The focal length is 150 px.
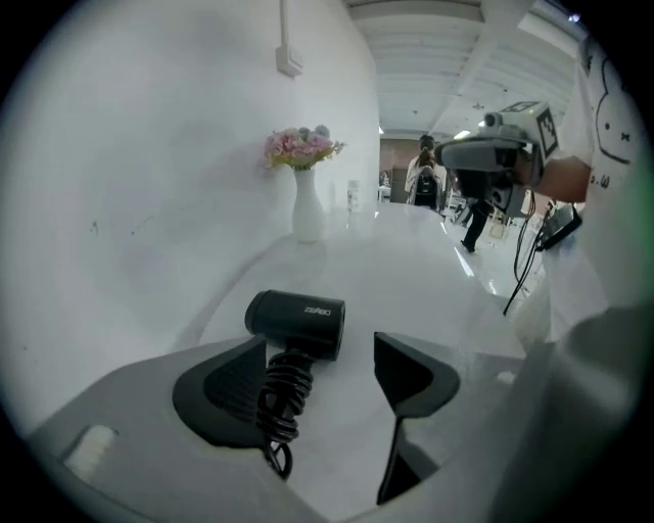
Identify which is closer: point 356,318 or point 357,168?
point 356,318

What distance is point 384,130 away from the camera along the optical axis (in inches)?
168.91

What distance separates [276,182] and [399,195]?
102.37 inches

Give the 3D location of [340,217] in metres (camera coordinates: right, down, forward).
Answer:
(0.065, -0.189, 0.675)

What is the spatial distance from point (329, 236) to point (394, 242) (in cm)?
20.7

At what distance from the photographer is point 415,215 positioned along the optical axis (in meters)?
0.69

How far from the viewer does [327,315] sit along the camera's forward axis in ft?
0.53

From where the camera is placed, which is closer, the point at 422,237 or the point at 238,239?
the point at 238,239

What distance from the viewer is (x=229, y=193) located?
29.7 centimetres

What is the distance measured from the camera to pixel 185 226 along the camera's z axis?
229mm

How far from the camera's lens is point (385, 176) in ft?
14.12

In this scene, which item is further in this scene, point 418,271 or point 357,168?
point 357,168

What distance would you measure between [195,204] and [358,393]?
1.309 ft

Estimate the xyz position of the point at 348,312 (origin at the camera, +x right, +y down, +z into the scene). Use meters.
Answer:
(0.037, 0.086, 0.241)

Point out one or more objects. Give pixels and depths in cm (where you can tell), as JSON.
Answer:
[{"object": "barrel", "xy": [299, 319], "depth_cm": 15.9}, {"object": "handle", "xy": [284, 393]}]

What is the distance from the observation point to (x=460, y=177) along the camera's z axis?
0.16 meters

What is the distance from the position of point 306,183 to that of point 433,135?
6276mm

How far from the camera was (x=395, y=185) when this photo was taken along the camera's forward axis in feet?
7.84
